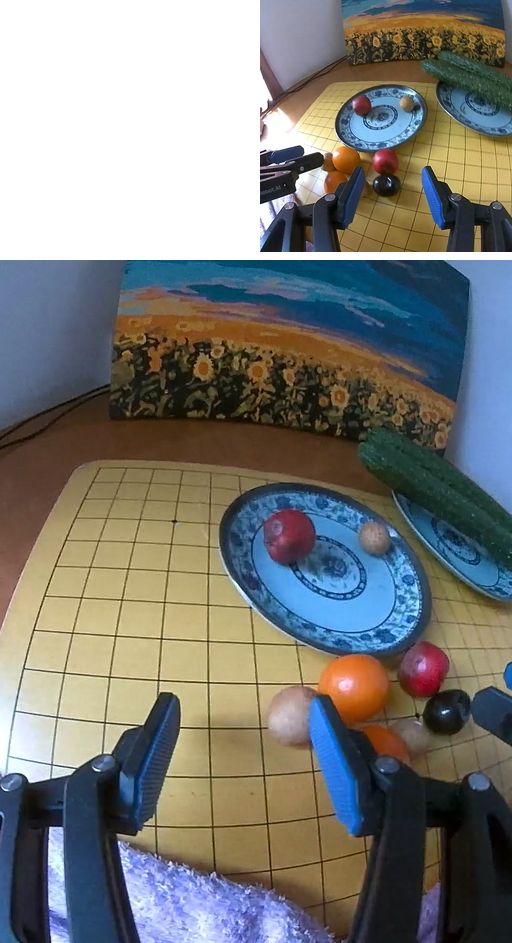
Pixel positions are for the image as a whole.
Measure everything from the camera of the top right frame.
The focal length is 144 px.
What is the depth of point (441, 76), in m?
0.22
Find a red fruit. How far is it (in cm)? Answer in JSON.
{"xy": [361, 105], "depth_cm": 22.3}
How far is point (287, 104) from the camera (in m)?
0.35
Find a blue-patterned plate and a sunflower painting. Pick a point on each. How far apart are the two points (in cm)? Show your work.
Blue-patterned plate: pixel (356, 137), depth ≈ 21.0 cm
Sunflower painting: pixel (424, 22), depth ≈ 30.3 cm
Offset across the image ≈ 33.8 cm
Depth offset = 30.3 - 21.0 = 9.3 cm
Straight-line distance = √(offset across the image² + depth offset²) = √(33.8² + 9.3²) = 35.1 cm
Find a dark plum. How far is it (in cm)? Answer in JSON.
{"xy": [386, 185], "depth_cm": 13.6}
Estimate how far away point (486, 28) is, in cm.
26.4
